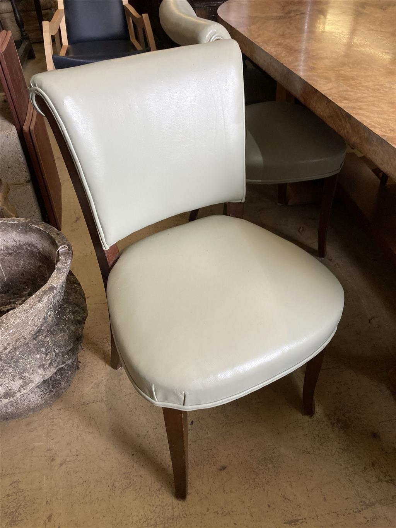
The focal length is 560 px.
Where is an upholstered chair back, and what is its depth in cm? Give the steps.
Pixel: (152, 132)
Edge pixels: (69, 146), (243, 116)
Span in the image = √((243 − 69)² + (146 − 116)²) = 177 px
Physical span ≈ 39.0 cm
Distance = focal length × physical span / span in the image = 560 × 39.0 / 177 = 123.4 cm
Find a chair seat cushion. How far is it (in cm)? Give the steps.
Pixel: (218, 310)
Edge pixels: (112, 327), (342, 293)
Span in the image = √((342 − 112)² + (327 − 293)²) = 232 px
Physical span ≈ 50.5 cm
Distance = focal length × physical span / span in the image = 560 × 50.5 / 232 = 121.9 cm
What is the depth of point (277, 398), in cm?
160.7
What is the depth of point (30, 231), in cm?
150.3
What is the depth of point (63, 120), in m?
1.136
